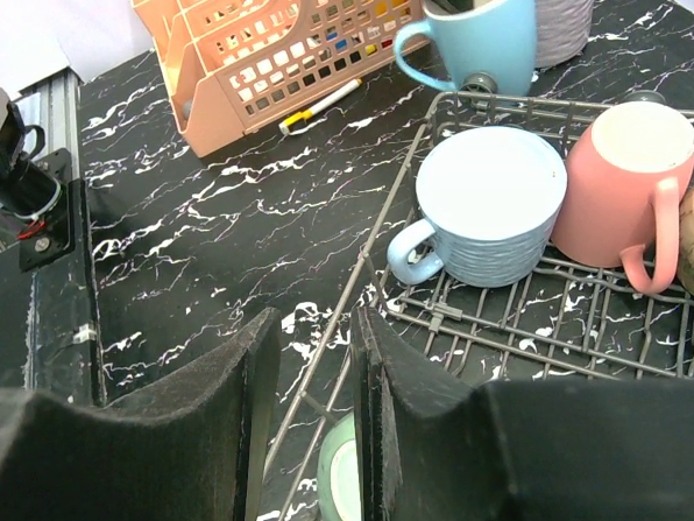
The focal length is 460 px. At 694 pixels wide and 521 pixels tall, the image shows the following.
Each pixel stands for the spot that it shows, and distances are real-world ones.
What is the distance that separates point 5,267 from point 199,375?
23.90 inches

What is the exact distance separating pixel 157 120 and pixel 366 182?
338mm

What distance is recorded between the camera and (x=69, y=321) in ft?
1.577

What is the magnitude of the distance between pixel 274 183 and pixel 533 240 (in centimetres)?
29.2

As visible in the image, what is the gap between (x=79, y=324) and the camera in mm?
475

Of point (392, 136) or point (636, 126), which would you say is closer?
point (636, 126)

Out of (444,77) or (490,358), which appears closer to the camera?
(490,358)

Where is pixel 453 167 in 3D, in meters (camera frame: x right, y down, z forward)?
(0.077, -0.067, 0.333)

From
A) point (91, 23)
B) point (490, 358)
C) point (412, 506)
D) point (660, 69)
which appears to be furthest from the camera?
point (91, 23)

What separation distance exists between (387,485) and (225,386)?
36 millimetres

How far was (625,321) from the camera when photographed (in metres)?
0.341

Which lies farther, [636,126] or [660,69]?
[660,69]

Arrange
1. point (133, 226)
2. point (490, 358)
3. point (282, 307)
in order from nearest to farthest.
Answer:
point (490, 358)
point (282, 307)
point (133, 226)

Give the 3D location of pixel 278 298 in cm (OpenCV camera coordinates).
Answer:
(-6.4, 3.6, 42.8)

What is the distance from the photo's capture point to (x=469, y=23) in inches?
13.87

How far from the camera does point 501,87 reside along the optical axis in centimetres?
39.3

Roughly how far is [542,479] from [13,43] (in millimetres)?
931

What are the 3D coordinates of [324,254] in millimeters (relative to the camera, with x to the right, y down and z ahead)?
(-22, -6, 441)

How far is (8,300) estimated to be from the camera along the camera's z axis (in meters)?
0.520

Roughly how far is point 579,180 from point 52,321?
1.706 ft

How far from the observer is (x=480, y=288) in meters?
0.380

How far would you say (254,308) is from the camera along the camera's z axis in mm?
429

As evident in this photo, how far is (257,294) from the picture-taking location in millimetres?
436
